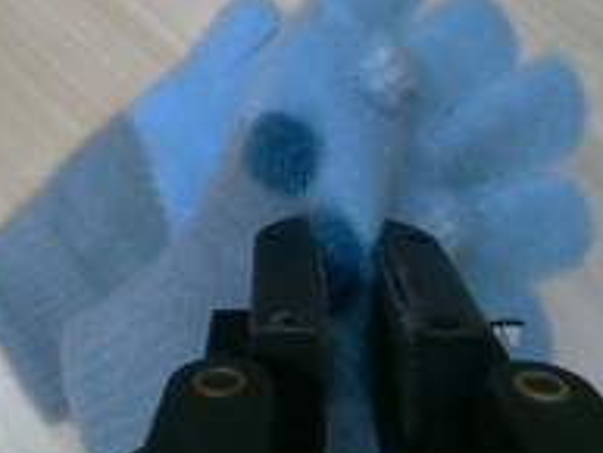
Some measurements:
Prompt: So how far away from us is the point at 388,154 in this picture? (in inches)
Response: 3.7

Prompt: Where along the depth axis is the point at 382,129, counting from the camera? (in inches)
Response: 3.6

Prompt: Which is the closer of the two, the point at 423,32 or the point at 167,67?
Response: point at 423,32

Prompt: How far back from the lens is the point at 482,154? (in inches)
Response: 4.2

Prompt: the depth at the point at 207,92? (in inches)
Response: 7.8

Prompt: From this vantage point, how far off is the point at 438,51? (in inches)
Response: 4.1

